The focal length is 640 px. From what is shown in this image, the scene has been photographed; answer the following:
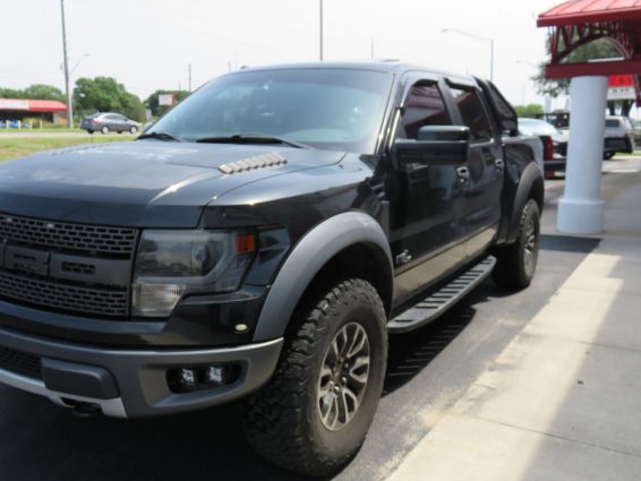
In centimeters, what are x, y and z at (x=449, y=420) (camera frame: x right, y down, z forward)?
(65, 92, 331)

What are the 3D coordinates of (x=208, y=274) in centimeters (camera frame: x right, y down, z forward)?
(-39, 12, 223)

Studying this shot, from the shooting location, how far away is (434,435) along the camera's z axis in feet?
10.3

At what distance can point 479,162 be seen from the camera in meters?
4.51

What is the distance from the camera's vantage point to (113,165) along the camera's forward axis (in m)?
2.60

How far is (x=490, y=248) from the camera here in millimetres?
5382

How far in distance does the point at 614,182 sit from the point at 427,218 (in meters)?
14.7

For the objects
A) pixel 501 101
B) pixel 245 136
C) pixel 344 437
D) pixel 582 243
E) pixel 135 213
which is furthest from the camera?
pixel 582 243

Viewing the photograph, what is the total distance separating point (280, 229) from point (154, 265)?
0.48 metres

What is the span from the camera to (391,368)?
4.02m

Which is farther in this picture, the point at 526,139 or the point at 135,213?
the point at 526,139

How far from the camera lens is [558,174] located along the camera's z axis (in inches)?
701

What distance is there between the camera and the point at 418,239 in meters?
3.54

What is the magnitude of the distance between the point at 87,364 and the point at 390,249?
154 cm

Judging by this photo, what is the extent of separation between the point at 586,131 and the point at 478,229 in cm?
512

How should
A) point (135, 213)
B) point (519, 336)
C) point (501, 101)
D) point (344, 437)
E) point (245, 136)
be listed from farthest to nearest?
point (501, 101)
point (519, 336)
point (245, 136)
point (344, 437)
point (135, 213)

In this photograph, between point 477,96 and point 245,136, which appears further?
point 477,96

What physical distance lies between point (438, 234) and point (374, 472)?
1.52m

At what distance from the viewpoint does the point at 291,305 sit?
2.35 metres

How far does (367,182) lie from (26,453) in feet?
6.59

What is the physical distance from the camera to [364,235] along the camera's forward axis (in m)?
2.80

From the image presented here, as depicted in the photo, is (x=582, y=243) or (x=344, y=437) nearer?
(x=344, y=437)

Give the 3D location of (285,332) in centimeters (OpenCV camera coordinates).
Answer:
(-13, 35, 246)
